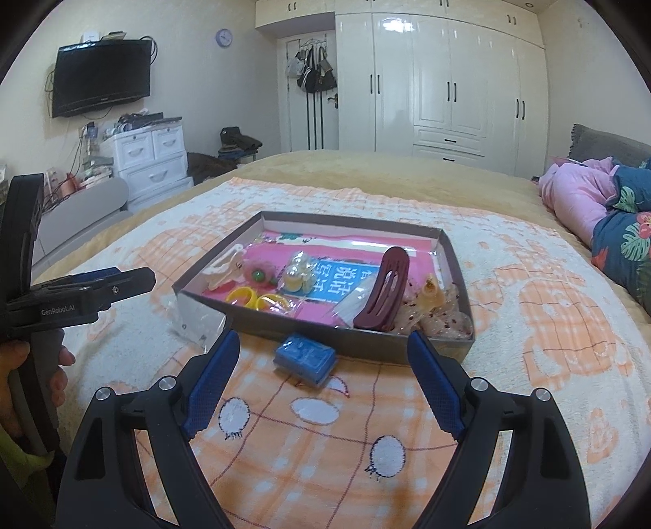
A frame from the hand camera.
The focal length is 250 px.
- How far into the scene is the box at pixel 326,342, counting from the camera?
- Approx. 0.205 meters
- Is the separation between the point at 241,76 and the camera under 0.9 meters? Return a boolean.
- False
- Does the point at 170,271 fall at a range of less than 0.74 meters from the camera? Return a boolean.
- True
- For the point at 346,345 and the point at 525,246, whose distance to the camera is larger?
- The point at 525,246
- nearer the camera? the point at 204,160 or the point at 503,231
- The point at 503,231
- From where this photo was taken, how far away is the point at 484,367?
- Approx. 0.181 meters
